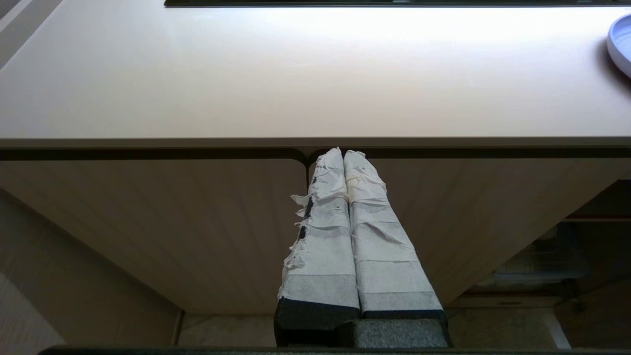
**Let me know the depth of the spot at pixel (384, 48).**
around 0.44 metres

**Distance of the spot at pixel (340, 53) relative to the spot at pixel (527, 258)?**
around 0.85 metres

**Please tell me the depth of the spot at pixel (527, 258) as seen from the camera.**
around 0.92 metres

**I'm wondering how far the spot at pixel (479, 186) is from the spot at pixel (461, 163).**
around 0.07 metres

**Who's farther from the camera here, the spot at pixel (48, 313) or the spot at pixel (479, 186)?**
the spot at pixel (48, 313)

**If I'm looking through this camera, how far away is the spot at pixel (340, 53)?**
around 0.43 metres

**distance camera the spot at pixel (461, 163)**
around 0.38 metres

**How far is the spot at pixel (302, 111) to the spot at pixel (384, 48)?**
around 0.17 metres

